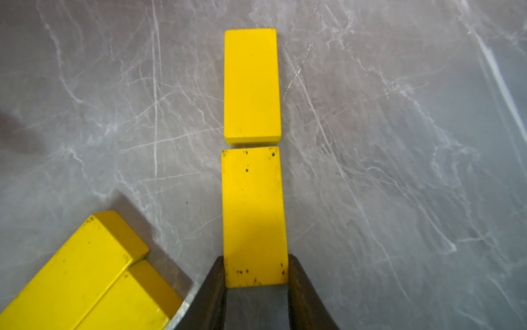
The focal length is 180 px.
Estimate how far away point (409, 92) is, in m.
0.12
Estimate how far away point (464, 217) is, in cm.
10.5
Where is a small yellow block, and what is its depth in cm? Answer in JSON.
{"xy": [140, 304], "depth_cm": 8.4}
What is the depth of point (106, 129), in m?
0.11
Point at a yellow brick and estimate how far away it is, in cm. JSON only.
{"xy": [105, 246], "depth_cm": 8.8}
